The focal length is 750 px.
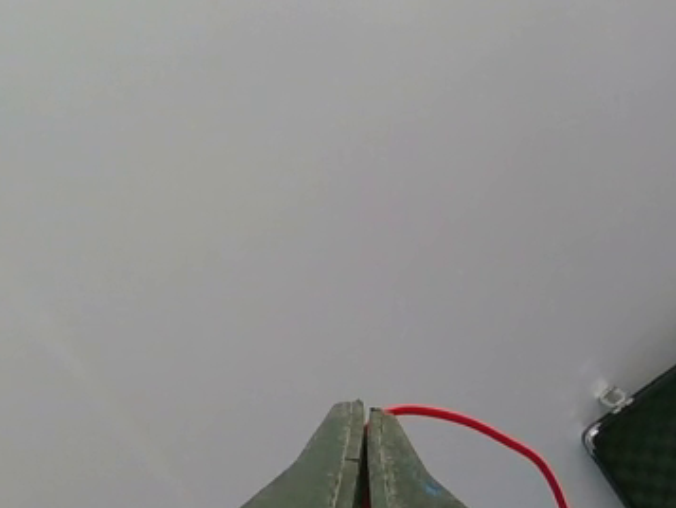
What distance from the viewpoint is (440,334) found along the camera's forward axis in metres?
0.777

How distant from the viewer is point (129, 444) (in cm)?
69.3

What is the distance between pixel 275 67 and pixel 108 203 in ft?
0.659

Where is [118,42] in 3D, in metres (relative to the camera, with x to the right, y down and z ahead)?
(-0.194, -0.185, 0.690)

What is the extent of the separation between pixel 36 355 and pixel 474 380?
43.6 centimetres

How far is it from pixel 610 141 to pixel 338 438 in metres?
0.786

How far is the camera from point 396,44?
75.8 cm

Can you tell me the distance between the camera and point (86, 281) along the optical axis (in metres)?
0.683

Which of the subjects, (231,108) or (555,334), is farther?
(555,334)

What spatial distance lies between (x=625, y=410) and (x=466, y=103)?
38.8 centimetres

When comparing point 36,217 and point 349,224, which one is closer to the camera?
point 36,217

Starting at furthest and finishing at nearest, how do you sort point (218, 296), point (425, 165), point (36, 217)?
point (425, 165) > point (218, 296) > point (36, 217)

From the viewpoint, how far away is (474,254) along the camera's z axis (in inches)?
30.94

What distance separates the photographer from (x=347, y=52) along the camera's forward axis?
74.5 cm

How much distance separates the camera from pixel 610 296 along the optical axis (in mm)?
833

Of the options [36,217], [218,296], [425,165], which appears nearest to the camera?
[36,217]

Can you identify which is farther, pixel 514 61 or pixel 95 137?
pixel 514 61

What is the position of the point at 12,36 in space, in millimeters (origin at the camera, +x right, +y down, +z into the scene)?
(-278, -183, 667)

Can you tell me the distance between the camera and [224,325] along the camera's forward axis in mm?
716

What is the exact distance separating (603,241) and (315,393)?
367mm

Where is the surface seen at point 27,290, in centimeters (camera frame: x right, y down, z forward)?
(-27.5, 3.4, 67.0)

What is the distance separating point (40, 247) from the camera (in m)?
0.673

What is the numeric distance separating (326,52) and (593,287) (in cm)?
38.7
